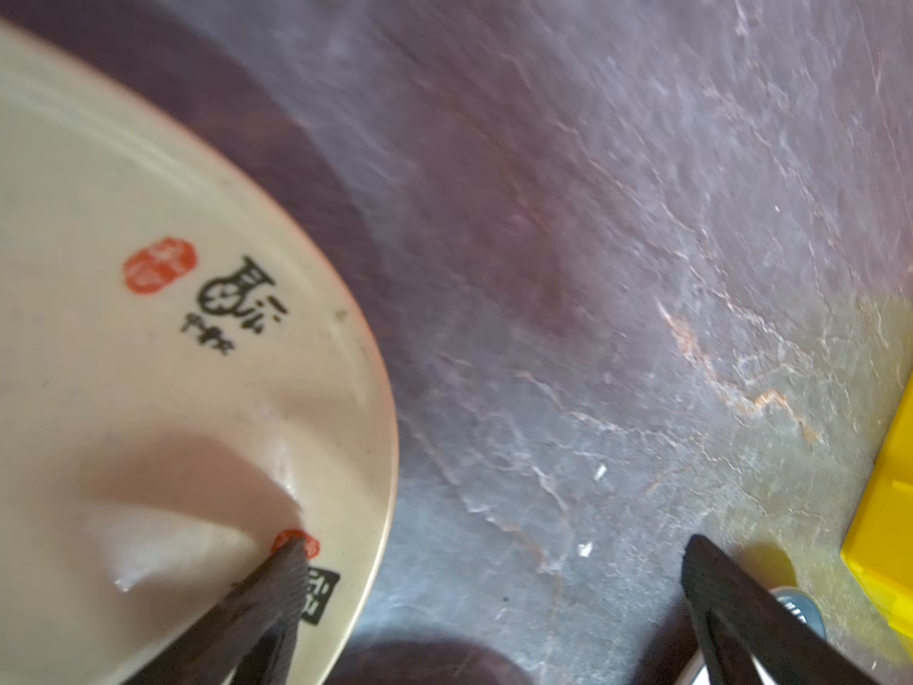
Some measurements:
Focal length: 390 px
I'm teleoperating. How do I nudge the gripper in its own frame to get to the cream plate located at (100, 355) (cm)? Return JSON. Positive means right and up and forward.
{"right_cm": -7.4, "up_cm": 5.3, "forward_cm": 0.1}
